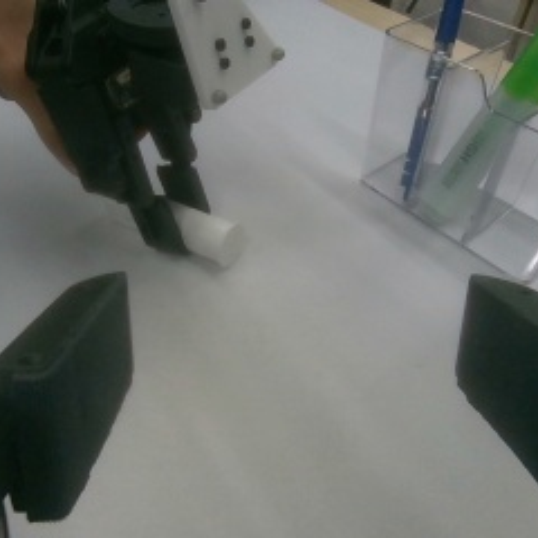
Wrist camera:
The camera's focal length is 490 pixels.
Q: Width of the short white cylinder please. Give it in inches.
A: 0.8
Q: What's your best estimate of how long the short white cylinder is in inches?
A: 1.5
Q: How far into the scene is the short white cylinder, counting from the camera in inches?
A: 10.6
